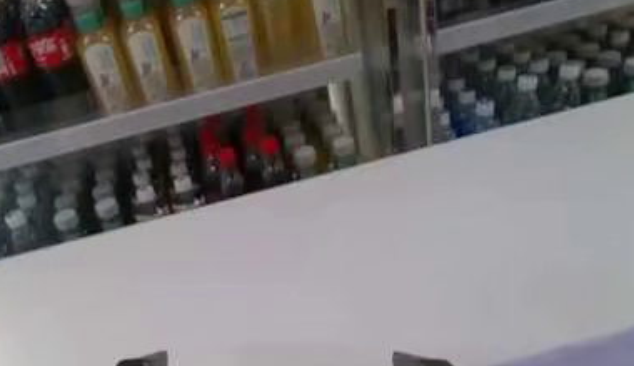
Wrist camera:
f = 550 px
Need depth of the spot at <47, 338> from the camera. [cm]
29.2 cm
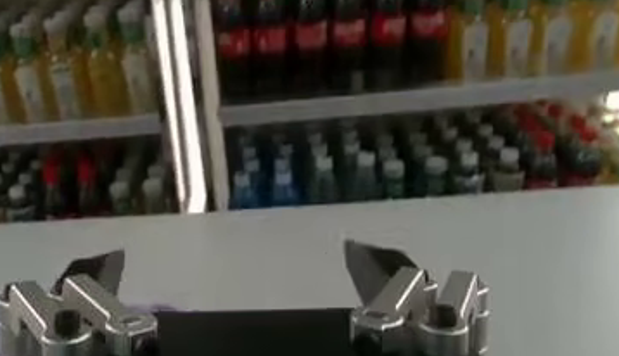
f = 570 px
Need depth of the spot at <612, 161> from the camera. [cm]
87.9 cm
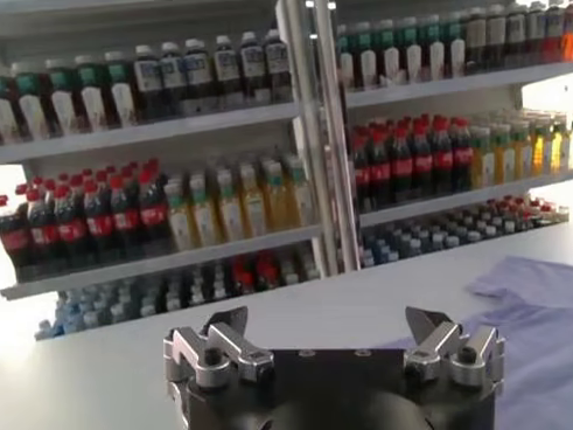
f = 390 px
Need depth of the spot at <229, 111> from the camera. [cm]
105.6 cm
